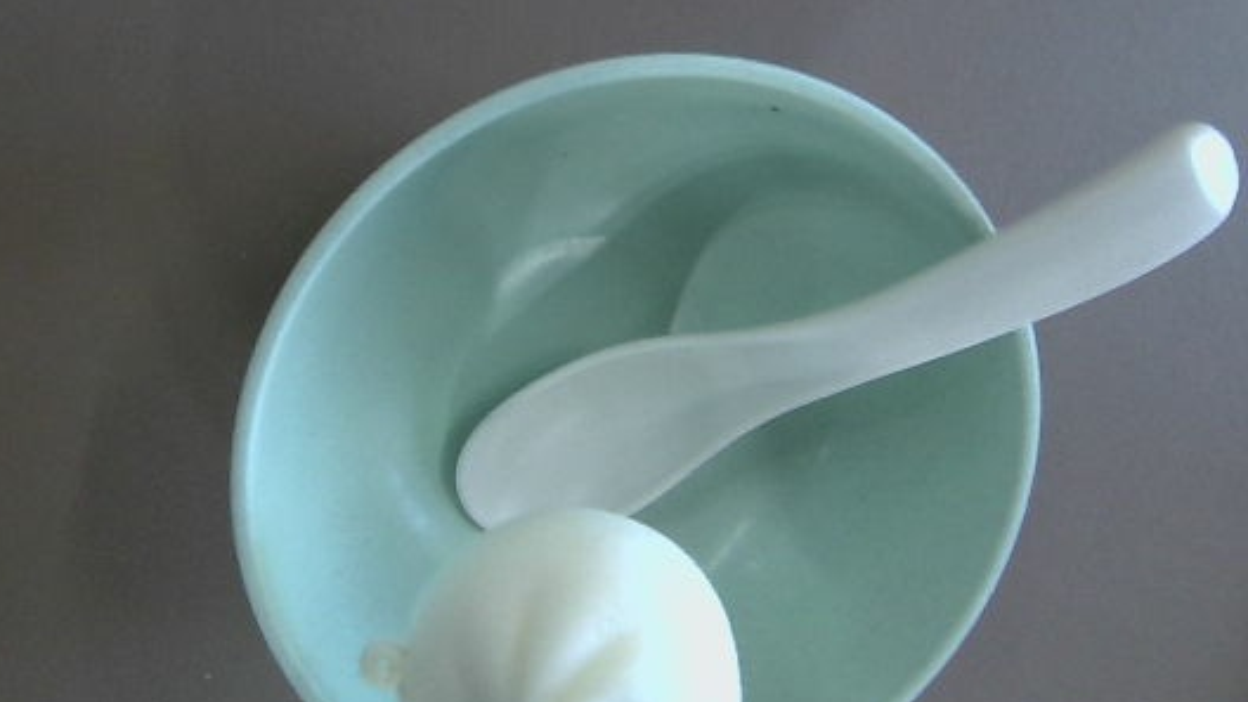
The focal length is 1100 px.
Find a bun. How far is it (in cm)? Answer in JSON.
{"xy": [575, 655], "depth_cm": 12.4}
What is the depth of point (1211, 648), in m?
0.271
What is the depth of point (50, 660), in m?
0.219
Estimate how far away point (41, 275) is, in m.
0.205
